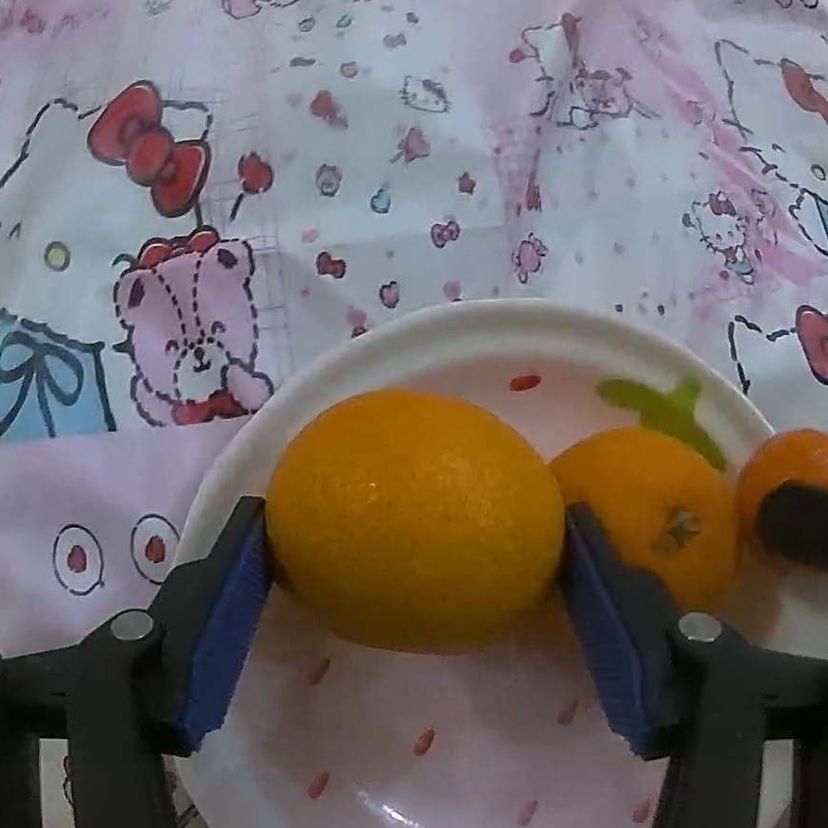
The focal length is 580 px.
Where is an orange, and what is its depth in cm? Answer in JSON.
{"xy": [413, 519], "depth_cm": 9.4}
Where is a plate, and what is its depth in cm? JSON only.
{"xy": [455, 814], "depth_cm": 12.9}
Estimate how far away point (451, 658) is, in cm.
14.9
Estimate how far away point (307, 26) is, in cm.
19.6
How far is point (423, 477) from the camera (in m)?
0.097
